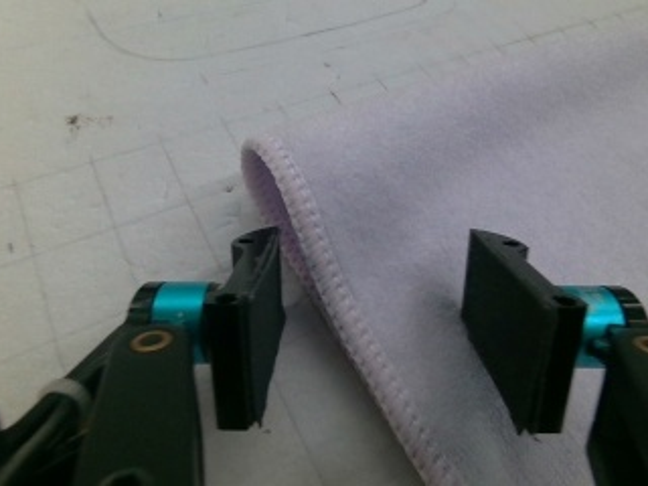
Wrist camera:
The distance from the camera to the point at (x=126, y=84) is 14.0 cm.
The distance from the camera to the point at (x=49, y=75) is 13.8 cm.
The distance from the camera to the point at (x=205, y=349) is 7.2 cm.
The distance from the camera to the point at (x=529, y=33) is 18.6 cm.
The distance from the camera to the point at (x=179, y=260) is 11.0 cm.
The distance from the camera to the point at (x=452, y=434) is 8.2 cm.
